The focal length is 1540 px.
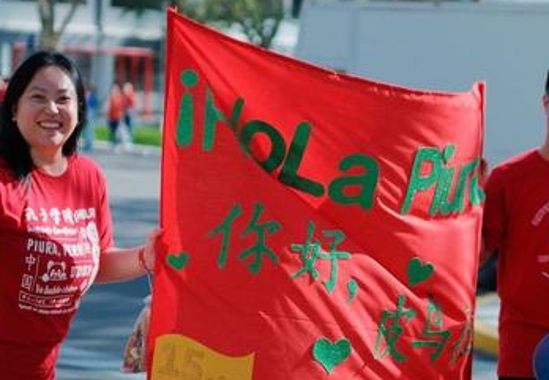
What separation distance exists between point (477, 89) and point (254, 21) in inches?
1927

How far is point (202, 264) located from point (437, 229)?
87cm

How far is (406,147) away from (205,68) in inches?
29.5

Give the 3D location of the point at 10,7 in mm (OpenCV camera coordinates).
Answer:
(-10606, -7346, 62249)

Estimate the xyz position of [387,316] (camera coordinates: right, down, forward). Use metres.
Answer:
(0.38, 0.42, 5.12)

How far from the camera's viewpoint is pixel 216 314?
489 centimetres

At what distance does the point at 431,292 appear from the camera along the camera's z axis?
5.24m

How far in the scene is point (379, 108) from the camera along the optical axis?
5.09 meters

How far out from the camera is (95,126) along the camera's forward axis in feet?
173

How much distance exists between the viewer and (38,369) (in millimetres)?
4507

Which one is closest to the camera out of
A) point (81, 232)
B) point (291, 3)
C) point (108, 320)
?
point (81, 232)

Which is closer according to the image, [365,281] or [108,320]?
[365,281]

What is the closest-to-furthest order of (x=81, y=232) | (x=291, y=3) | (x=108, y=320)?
(x=81, y=232), (x=108, y=320), (x=291, y=3)

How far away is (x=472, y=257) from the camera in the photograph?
5.32 metres

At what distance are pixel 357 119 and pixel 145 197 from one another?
21.1 meters

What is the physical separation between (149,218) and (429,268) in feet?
56.3

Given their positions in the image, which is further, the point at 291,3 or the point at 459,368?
the point at 291,3

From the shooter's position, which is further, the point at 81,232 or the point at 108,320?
the point at 108,320

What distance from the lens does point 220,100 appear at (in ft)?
16.1

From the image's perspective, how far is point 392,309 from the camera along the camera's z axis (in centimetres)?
513

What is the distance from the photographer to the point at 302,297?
4.94 metres

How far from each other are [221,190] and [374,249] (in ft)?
1.90

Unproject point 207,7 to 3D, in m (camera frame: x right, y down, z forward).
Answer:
(-2.44, -6.68, 56.37)
